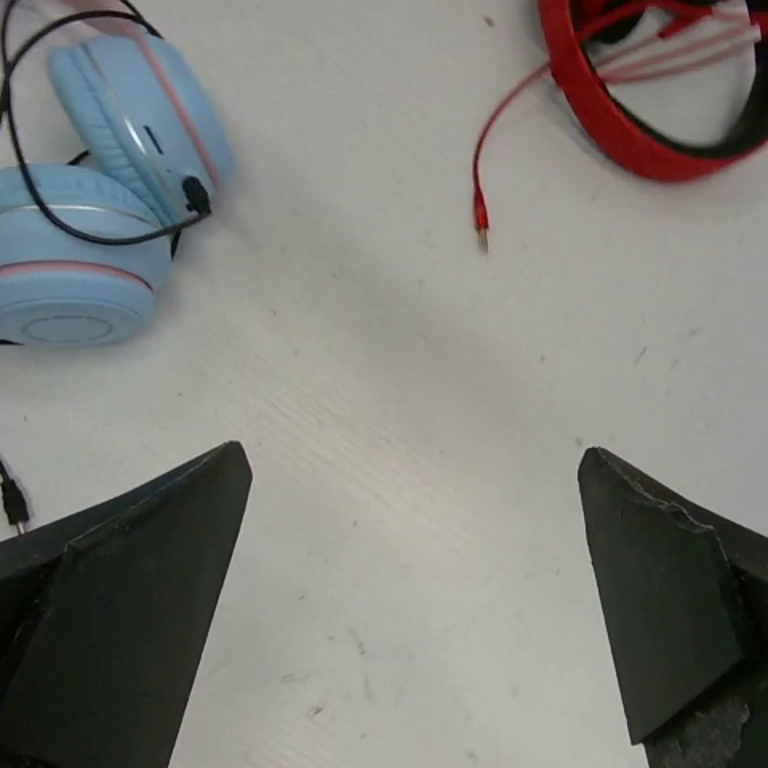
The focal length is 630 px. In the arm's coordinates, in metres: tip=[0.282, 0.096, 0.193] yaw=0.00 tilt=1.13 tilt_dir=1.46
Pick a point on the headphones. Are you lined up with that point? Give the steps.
Headphones: at (56, 255)
Spot straight below the gripper: (340, 502)
Error right in the picture ≈ -0.118 m
Error up in the picture ≈ 0.085 m
Picture right, in the arm's axes = (cos(yaw), sin(yaw)) = (cos(0.00), sin(0.00)) = (1.000, 0.000)
Picture up, in the arm's axes = (-sin(yaw), cos(yaw)) = (0.000, 1.000)
Move = error right × picture right + error up × picture up = -0.118 × (1.000, 0.000) + 0.085 × (0.000, 1.000) = (-0.118, 0.085) m
Goal = tip + move = (0.282, 0.096) + (-0.118, 0.085) = (0.164, 0.181) m
Distance to move = √((-0.118)² + 0.085²) = 0.145 m
Lined up (within 0.02 m)? 0.145 ≥ 0.02, so no
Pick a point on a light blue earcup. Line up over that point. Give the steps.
Light blue earcup: at (135, 100)
Spot straight below the gripper: (340, 502)
Error right in the picture ≈ -0.098 m
Error up in the picture ≈ 0.153 m
Picture right, in the arm's axes = (cos(yaw), sin(yaw)) = (cos(0.00), sin(0.00)) = (1.000, 0.000)
Picture up, in the arm's axes = (-sin(yaw), cos(yaw)) = (0.000, 1.000)
Move = error right × picture right + error up × picture up = -0.098 × (1.000, 0.000) + 0.153 × (0.000, 1.000) = (-0.098, 0.153) m
Goal = tip + move = (0.282, 0.096) + (-0.098, 0.153) = (0.184, 0.249) m
Distance to move = √((-0.098)² + 0.153²) = 0.182 m
Lined up to begin with (within 0.02 m)? 0.182 ≥ 0.02, so no
